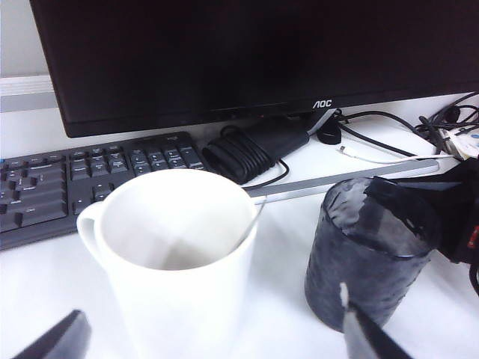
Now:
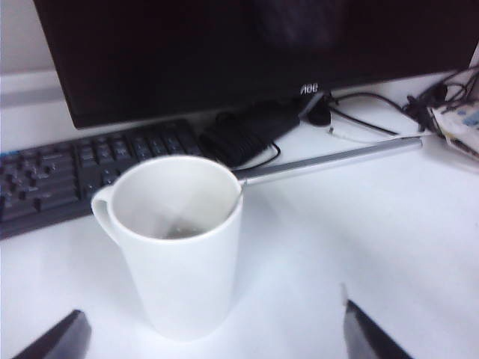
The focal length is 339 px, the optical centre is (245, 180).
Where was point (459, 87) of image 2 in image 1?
[472, 110]
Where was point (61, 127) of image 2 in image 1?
[52, 135]
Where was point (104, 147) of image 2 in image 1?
[98, 159]
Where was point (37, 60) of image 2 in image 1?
[31, 62]
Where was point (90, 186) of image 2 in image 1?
[79, 201]
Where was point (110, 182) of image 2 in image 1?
[102, 198]
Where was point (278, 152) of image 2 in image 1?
[286, 170]
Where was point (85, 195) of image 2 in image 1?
[74, 211]
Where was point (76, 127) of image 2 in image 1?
[68, 135]
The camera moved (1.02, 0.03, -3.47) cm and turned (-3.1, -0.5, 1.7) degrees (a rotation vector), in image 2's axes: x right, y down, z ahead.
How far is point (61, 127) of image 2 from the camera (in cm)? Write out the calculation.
Same point in image 1: (52, 135)
Lens distortion: small
Without the rotation = (52, 135) rotated by (3.1, 0.5, -1.7) degrees = (53, 122)
Disparity in x = 53 - 61 = -8 px, too small to triangulate
Depth ≈ 43.7 cm
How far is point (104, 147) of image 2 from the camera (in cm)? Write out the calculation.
Same point in image 1: (98, 159)
Lens distortion: small
Without the rotation = (98, 159) rotated by (3.1, 0.5, -1.7) degrees = (100, 145)
Disparity in x = 100 - 104 = -4 px, too small to triangulate
Depth ≈ 42.8 cm
